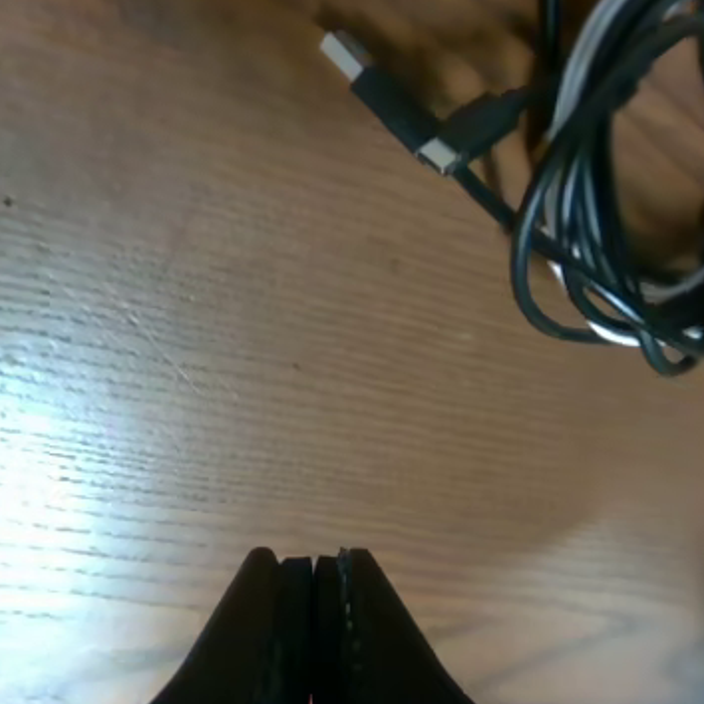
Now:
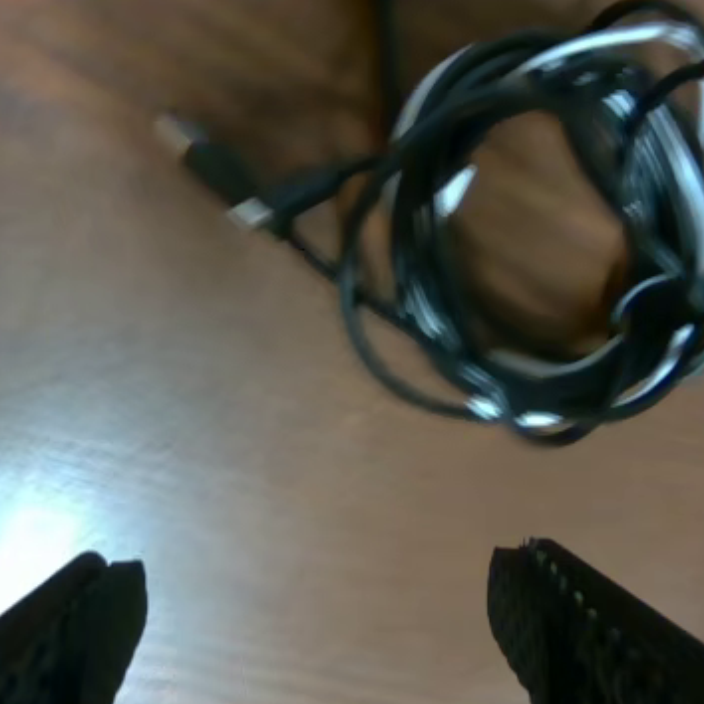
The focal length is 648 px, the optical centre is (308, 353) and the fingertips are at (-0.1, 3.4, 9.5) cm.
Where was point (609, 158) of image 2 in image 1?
out of view
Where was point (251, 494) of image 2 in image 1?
[371, 406]
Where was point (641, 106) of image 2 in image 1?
out of view
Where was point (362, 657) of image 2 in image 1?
[449, 539]
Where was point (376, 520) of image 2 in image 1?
[478, 425]
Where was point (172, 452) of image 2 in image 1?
[298, 371]
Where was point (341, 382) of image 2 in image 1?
[456, 304]
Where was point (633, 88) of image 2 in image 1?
out of view
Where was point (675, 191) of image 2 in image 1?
out of view
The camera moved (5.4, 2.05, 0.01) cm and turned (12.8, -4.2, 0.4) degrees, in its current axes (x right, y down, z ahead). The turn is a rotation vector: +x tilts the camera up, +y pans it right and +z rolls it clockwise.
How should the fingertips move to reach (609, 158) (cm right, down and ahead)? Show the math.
Match in image 1: out of view, so can't triangulate
Depth by eye ≈ 18.9 cm
Right of the camera = (x - centre x) × depth / focal length = (609 - 308) × 18.9 / 648 = 8.8 cm
Down from the camera = (y - centre y) × depth / focal length = (158 - 353) × 18.9 / 648 = -5.7 cm
Offset = (right, down, depth) - fingertips = (8.8, -5.7, 18.9) - (-0.1, 3.4, 9.5) = (8.9, -9.1, 9.4) cm
If I closed now, would that point be between the fingertips? no
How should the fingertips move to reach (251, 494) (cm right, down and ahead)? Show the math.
Match in image 1: (371, 406)
Lens distortion: small
Corrected for the turn = (371, 406) rotated by (-12.8, 4.2, -0.4) degrees = (424, 558)
Disparity in x = 424 - 251 = 173 px
Pixels from centre = 424 - 308 = 116 px
Depth = (focal length × move right - pixels from centre × move ahead) / disparity = (648 × 5.4 - 116 × 0.01) / 173 = (3499.2 - 1.16) / 173 = 3498.04 / 173 = 20.2 cm
Right of the camera = (x - centre x) × depth / focal length = (251 - 308) × 20.2 / 648 = -1.8 cm
Down from the camera = (y - centre y) × depth / focal length = (494 - 353) × 20.2 / 648 = 4.4 cm
Offset = (right, down, depth) - fingertips = (-1.8, 4.4, 20.2) - (-0.1, 3.4, 9.5) = (-1.7, 1.0, 10.7) cm
If I closed now, would that point be between the fingertips? no
